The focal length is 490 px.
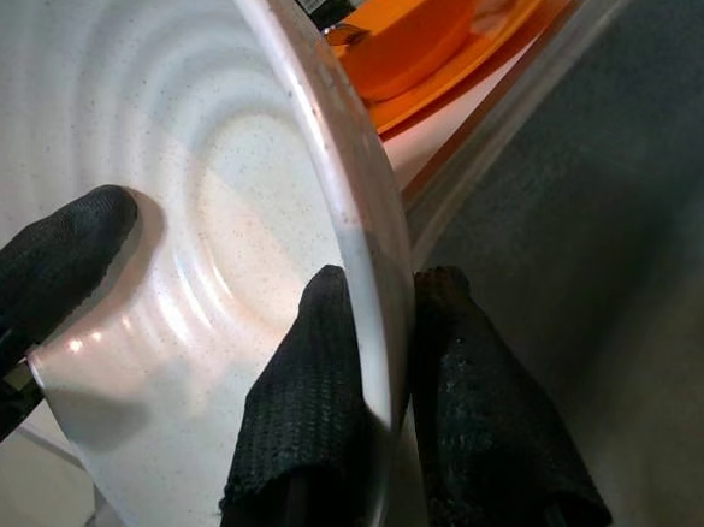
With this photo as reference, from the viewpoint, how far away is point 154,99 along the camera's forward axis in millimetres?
142

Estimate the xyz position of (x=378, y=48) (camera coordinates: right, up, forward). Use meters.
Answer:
(0.016, 0.130, 0.285)

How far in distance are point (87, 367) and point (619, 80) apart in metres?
0.276

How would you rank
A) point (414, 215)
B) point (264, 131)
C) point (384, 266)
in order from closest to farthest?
point (384, 266)
point (264, 131)
point (414, 215)

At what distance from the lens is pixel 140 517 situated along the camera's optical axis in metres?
0.147

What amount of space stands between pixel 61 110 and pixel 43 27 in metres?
0.027

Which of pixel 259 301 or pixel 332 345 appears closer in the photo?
pixel 332 345

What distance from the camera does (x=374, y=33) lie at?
0.274m

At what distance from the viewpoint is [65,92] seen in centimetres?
14.8

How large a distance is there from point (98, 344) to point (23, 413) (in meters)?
0.030

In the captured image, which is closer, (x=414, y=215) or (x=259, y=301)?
(x=259, y=301)

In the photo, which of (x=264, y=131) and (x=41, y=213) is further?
(x=41, y=213)

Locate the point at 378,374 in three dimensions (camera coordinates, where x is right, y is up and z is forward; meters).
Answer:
(0.003, -0.014, 0.061)

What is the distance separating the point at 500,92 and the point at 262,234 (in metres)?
0.173

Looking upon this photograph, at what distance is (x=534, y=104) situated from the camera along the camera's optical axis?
0.753ft

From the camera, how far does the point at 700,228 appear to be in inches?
11.10

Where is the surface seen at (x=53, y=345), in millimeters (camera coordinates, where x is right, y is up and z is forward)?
(-104, -29, 165)

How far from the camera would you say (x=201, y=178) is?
0.499 ft

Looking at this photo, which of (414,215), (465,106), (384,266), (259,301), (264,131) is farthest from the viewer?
(465,106)

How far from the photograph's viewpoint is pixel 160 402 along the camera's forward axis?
167 millimetres

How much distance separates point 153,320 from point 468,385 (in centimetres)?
14.1

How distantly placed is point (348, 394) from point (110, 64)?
130 millimetres

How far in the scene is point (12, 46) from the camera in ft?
0.448
